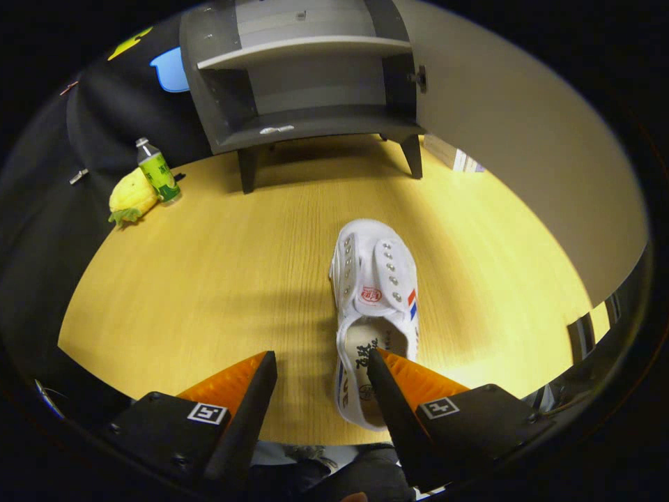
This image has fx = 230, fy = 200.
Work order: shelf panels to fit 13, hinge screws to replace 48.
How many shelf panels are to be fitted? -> 13 shelf panels
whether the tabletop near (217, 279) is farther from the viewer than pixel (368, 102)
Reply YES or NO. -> NO
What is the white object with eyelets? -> It is a white shoe without laces.
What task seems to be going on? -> Picking up a shoe, perhaps to put it away
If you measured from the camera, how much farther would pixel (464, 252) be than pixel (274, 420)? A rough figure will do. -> around 0.11m
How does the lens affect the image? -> It gives a wide fisheye view with curved lines and black corners.
